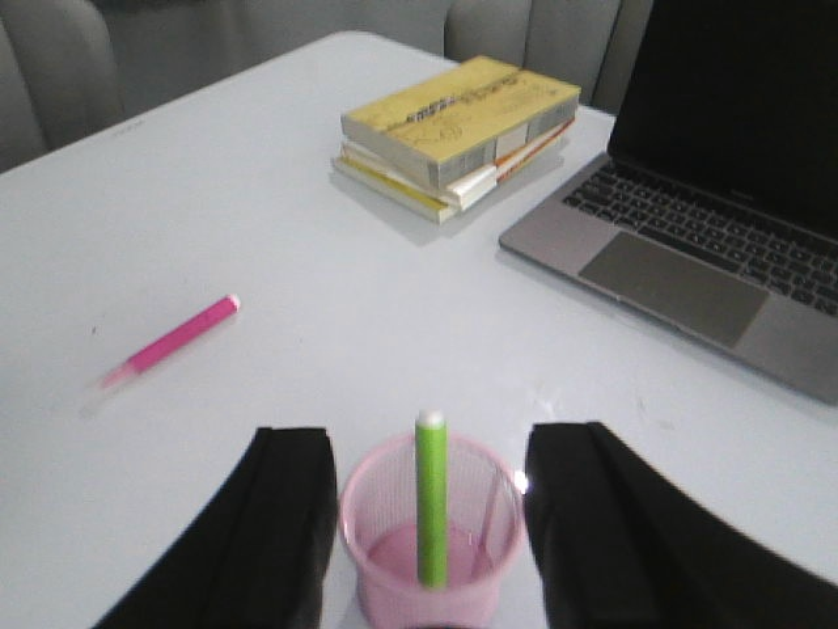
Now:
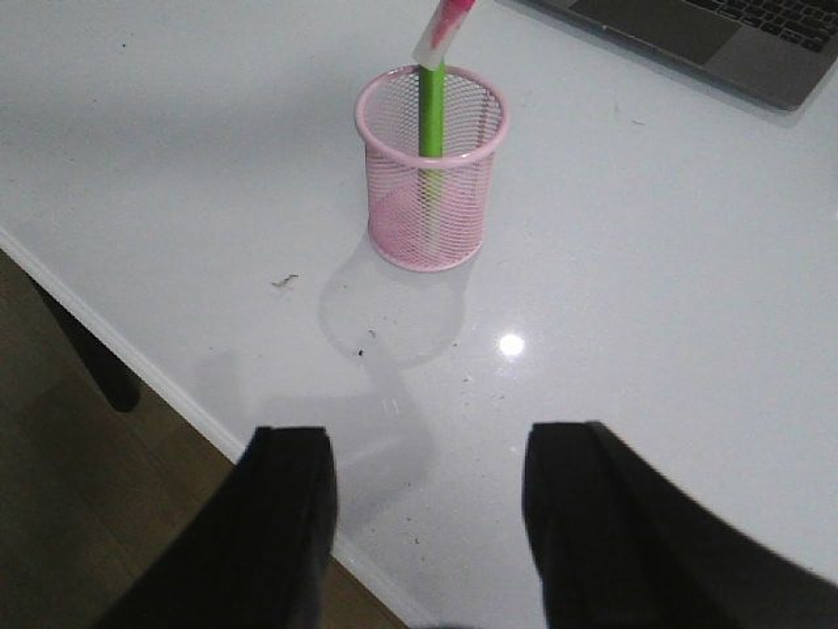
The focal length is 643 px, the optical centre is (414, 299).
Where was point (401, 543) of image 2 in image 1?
out of view
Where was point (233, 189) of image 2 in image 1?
hidden
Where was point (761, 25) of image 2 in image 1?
[791, 292]
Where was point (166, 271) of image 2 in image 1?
out of view
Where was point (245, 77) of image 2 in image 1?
[226, 369]
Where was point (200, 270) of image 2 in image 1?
out of view
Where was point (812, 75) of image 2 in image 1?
out of view
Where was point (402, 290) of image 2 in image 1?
out of view
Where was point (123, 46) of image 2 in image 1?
[96, 329]
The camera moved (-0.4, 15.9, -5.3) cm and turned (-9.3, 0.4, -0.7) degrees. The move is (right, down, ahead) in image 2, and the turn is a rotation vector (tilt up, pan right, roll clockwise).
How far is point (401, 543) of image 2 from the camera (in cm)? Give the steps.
In image 1: out of view, so can't triangulate
Estimated depth ≈ 32.6 cm
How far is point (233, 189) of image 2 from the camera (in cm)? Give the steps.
In image 1: hidden, so can't triangulate
Estimated depth ≈ 47.4 cm
